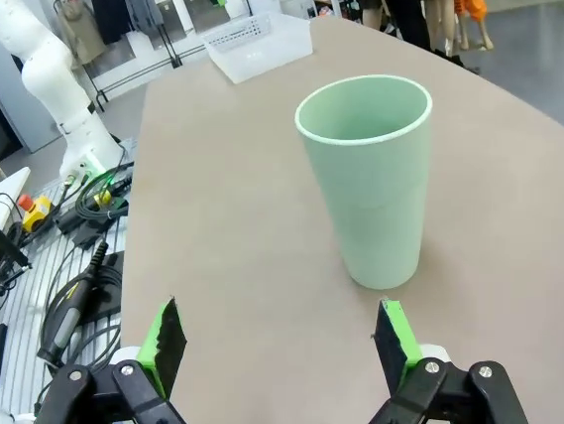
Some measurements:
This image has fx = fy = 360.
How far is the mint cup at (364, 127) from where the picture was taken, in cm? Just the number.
26.2
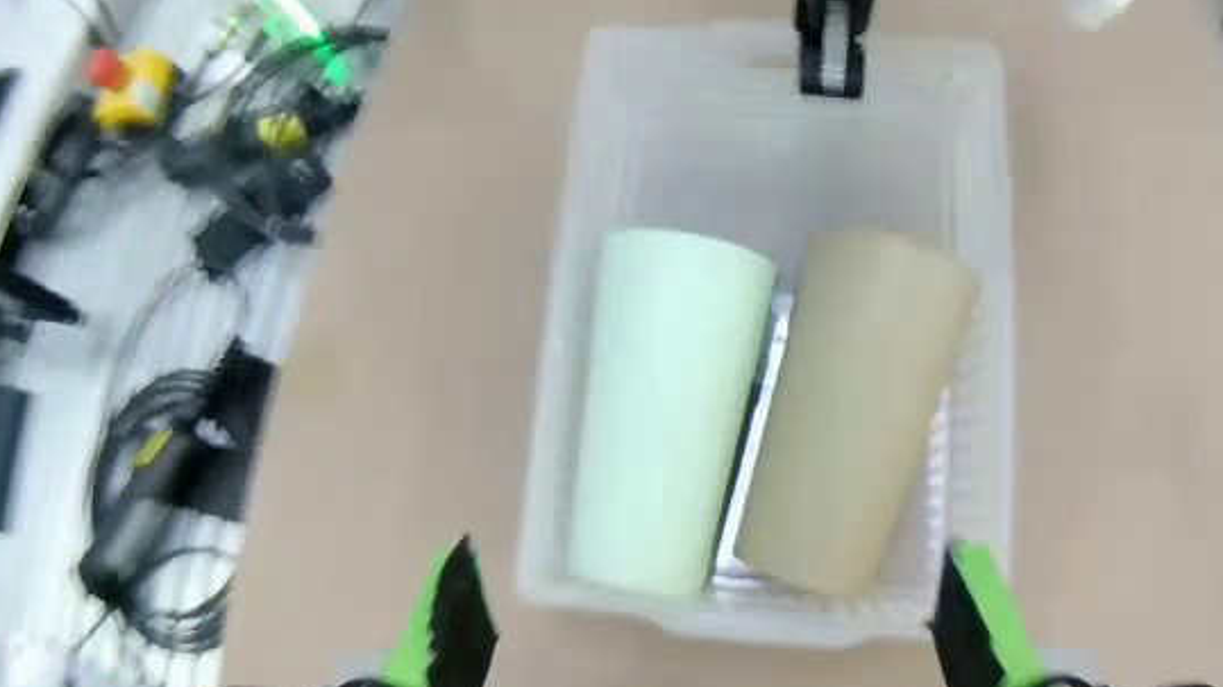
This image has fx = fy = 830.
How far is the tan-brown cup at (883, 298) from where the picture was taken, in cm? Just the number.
33.6
